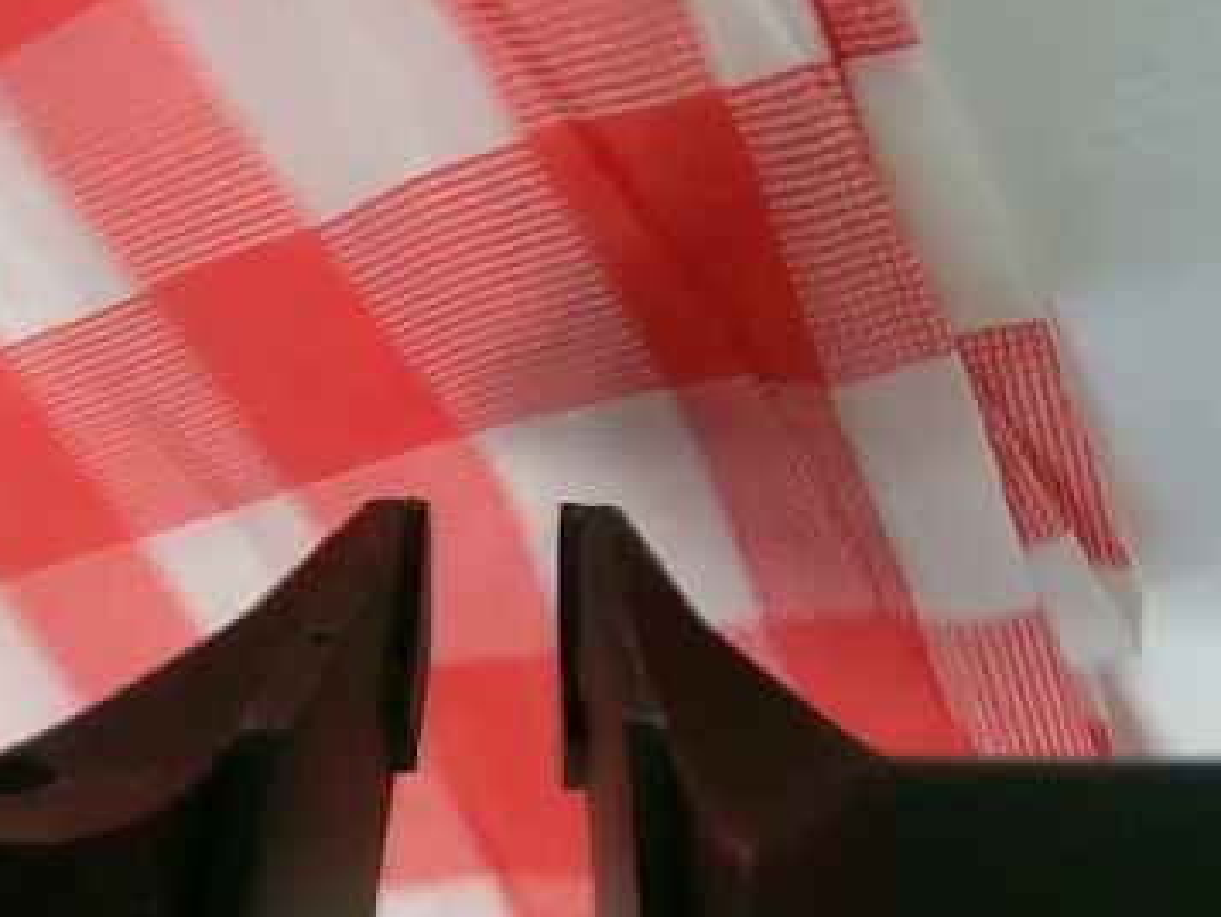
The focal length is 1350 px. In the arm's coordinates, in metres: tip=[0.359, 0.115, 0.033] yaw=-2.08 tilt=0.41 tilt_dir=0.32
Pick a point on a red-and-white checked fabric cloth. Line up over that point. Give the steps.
Red-and-white checked fabric cloth: pixel (107, 66)
Where the gripper would land: (530, 462)
Error right in the picture ≈ -0.048 m
Error up in the picture ≈ 0.044 m
Picture right, in the arm's axes = (cos(yaw), sin(yaw)) = (cos(-2.08), sin(-2.08)) = (-0.487, -0.873)
Picture up, in the arm's axes = (-sin(yaw), cos(yaw)) = (0.873, -0.487)
Move = error right × picture right + error up × picture up = -0.048 × (-0.487, -0.873) + 0.044 × (0.873, -0.487) = (0.062, 0.020) m
Target = tip + move = (0.359, 0.115) + (0.062, 0.020) = (0.421, 0.135) m
Length of the move = √(0.062² + 0.020²) = 0.065 m
Lined up to begin with (within 0.02 m)? 0.065 ≥ 0.02, so no
